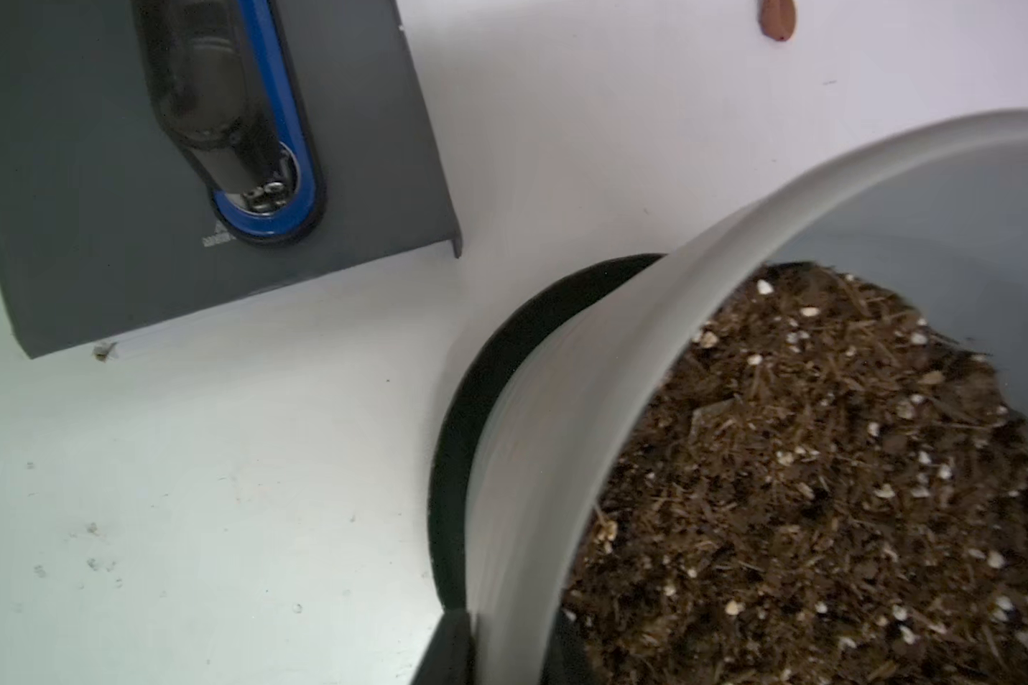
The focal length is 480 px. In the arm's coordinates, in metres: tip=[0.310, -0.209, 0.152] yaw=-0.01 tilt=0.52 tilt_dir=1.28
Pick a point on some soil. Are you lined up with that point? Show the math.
Soil: at (829, 550)
Going straight down, the gripper lands at: (507, 633)
Offset right in the picture ≈ 0.100 m
Offset up in the picture ≈ -0.001 m
Picture right, in the arm's axes = (cos(yaw), sin(yaw)) = (cos(-0.01), sin(-0.01)) = (1.000, -0.010)
Picture up, in the arm's axes = (-sin(yaw), cos(yaw)) = (0.010, 1.000)
Move = offset right × picture right + offset up × picture up = 0.100 × (1.000, -0.010) + (-0.001) × (0.010, 1.000) = (0.100, -0.002) m
Goal = tip + move = (0.310, -0.209) + (0.100, -0.002) = (0.410, -0.211) m
Distance to move = √(0.100² + (-0.002)²) = 0.100 m
Lined up (within 0.02 m)? 0.100 ≥ 0.02, so no
